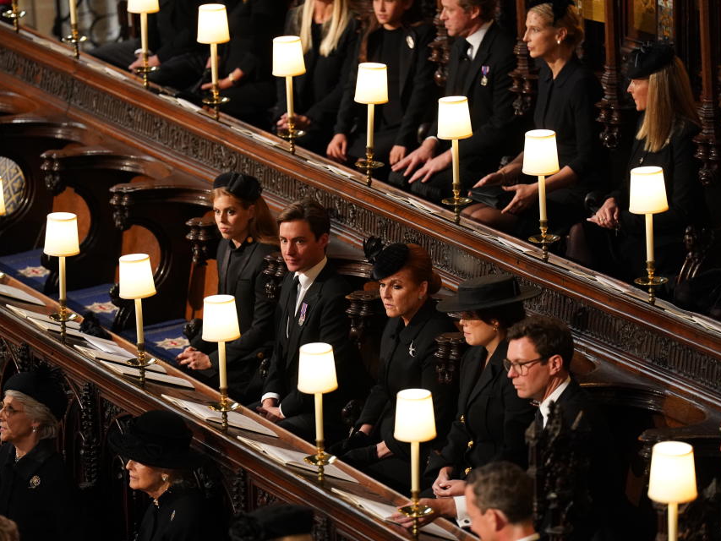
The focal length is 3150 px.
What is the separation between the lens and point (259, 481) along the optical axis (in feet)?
35.8

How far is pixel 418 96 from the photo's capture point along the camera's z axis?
52.0ft

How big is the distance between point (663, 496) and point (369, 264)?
5.17m

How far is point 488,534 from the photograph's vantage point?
28.0ft

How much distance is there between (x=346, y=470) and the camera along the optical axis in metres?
10.9

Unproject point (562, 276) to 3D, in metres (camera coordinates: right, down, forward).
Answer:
(0.78, 0.02, 12.14)

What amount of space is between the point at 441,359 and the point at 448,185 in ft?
10.6

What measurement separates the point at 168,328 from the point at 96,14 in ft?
28.4

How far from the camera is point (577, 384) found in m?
10.5

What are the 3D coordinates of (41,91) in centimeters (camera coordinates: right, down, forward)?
(-179, -101, 1773)

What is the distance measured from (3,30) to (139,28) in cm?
270

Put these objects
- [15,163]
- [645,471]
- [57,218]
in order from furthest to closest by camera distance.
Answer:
[15,163]
[57,218]
[645,471]

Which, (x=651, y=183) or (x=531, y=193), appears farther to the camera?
(x=531, y=193)

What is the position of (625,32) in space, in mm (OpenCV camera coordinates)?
(1288, -1155, 15274)

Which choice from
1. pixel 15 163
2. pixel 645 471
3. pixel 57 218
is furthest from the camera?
pixel 15 163

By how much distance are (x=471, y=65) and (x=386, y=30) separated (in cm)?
108

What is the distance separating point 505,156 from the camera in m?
14.8

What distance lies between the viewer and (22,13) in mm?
17995

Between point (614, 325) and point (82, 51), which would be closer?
point (614, 325)

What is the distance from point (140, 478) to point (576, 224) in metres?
3.22

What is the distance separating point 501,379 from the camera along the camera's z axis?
11.1 m

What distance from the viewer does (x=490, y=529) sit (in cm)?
851

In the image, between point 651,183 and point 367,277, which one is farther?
point 367,277
